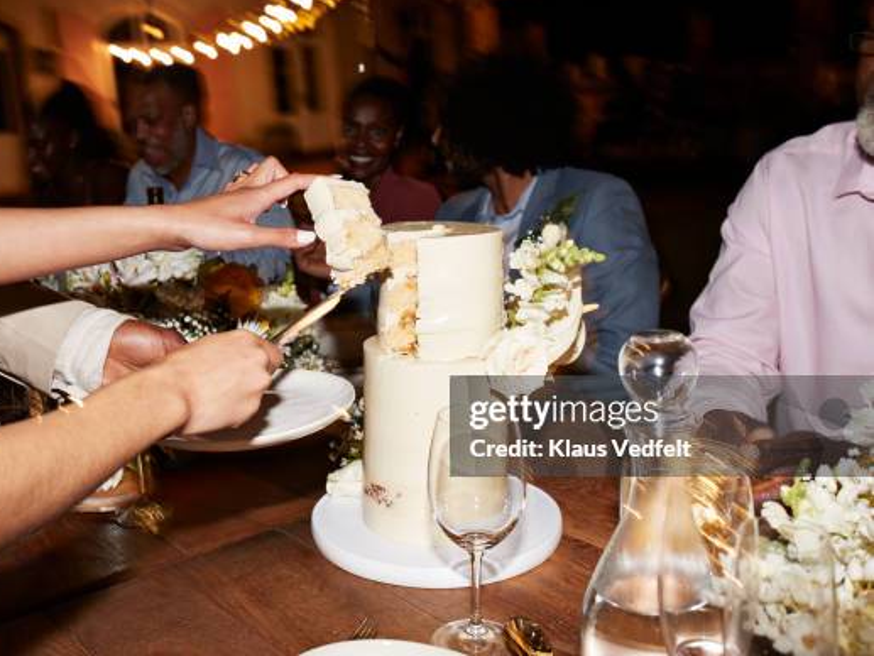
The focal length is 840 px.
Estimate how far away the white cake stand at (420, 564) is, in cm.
124.2
